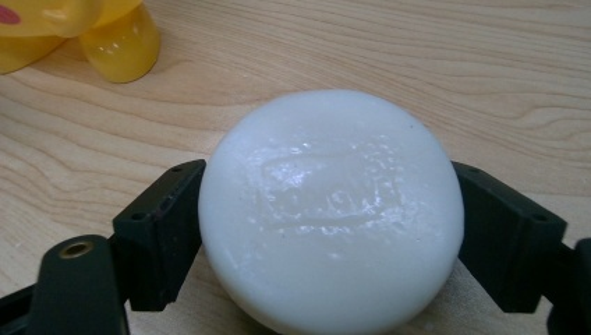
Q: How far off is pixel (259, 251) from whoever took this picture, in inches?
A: 2.5
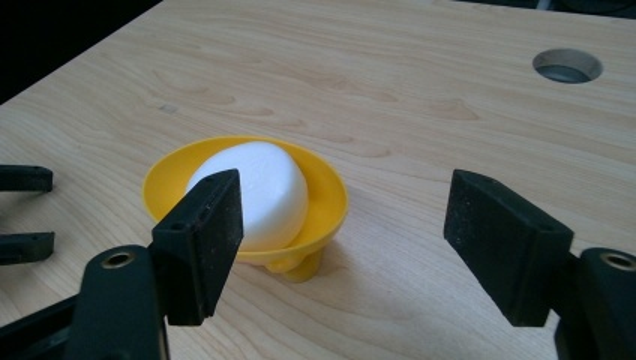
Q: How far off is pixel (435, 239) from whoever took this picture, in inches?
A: 8.0
